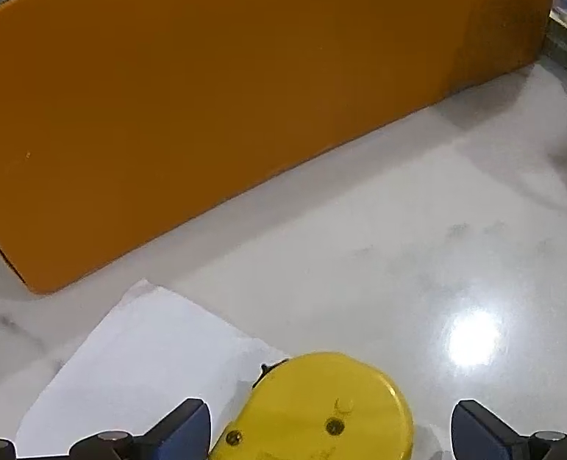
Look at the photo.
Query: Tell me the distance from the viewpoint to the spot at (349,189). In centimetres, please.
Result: Maybe 22.8 centimeters.
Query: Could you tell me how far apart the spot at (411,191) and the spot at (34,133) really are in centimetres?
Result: About 14.8 centimeters, straight-line.
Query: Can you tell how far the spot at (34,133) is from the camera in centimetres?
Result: Looks like 15.6 centimeters.
